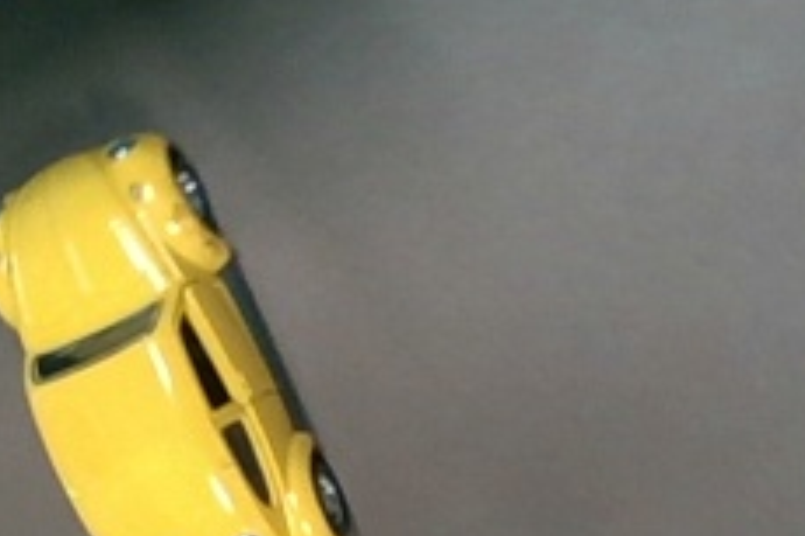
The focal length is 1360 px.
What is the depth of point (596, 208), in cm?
27.3
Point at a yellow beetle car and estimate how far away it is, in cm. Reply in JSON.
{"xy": [166, 394], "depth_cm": 25.7}
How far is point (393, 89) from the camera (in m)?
0.27
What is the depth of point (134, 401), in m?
0.26
